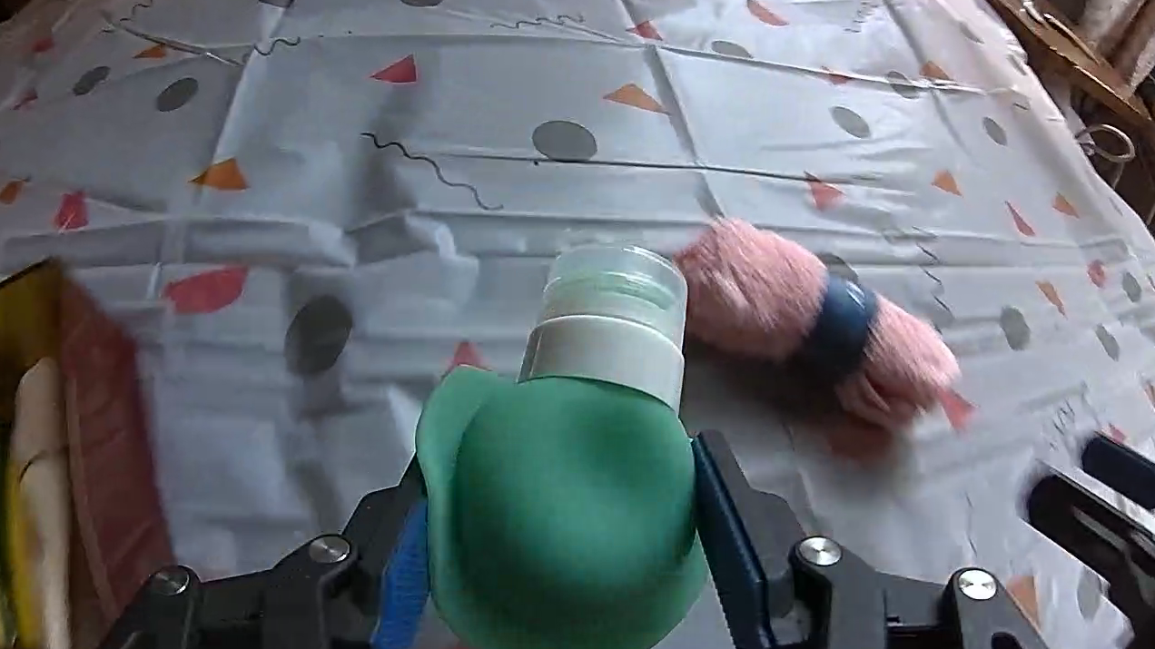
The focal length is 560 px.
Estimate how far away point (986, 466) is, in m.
0.207
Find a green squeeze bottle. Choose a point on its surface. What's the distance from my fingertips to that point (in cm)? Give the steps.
Where the fingertips would meet: at (571, 439), depth ≈ 13.1 cm
Green squeeze bottle: at (567, 558), depth ≈ 8.9 cm
Ahead = object depth − fingertip depth = 8.9 − 13.1 = -4.2 cm
Right of the fingertips ≈ -0.1 cm
Down from the fingertips ≈ 1.1 cm
Distance = √(ahead² + right² + down²) = √((-4.2)² + (-0.1)² + 1.1²) = 4.3 cm
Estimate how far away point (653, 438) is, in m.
0.104
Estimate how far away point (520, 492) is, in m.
0.094
